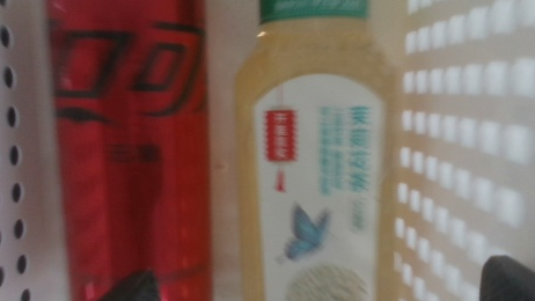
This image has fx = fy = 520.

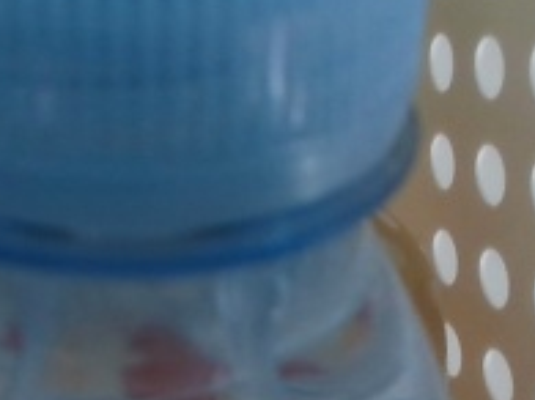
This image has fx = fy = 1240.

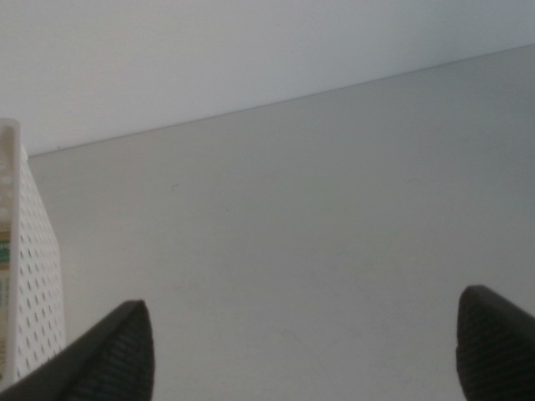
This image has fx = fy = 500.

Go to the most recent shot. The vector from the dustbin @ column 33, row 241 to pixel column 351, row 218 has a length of 30.7 centimeters.
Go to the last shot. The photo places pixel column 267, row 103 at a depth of 71.8 centimeters.
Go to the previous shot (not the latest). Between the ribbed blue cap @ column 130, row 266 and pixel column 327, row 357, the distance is 7.0 centimeters.
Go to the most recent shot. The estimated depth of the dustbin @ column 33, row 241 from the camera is 39.5 centimeters.
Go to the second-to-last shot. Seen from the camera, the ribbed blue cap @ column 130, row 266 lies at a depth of 34.6 centimeters.
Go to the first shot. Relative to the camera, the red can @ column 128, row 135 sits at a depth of 18.1 centimeters.
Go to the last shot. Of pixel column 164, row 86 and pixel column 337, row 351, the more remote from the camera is pixel column 164, row 86.
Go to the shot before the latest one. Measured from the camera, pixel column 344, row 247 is 33.6 centimeters away.
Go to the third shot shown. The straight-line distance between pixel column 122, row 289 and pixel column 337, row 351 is 21.2 centimeters.
